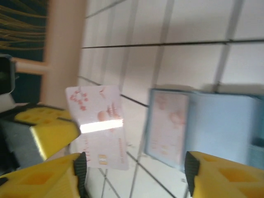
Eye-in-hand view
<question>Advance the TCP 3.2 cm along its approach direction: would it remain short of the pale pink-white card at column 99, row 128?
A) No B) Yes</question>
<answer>B</answer>
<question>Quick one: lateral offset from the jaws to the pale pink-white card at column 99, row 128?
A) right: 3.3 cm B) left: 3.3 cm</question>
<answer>B</answer>
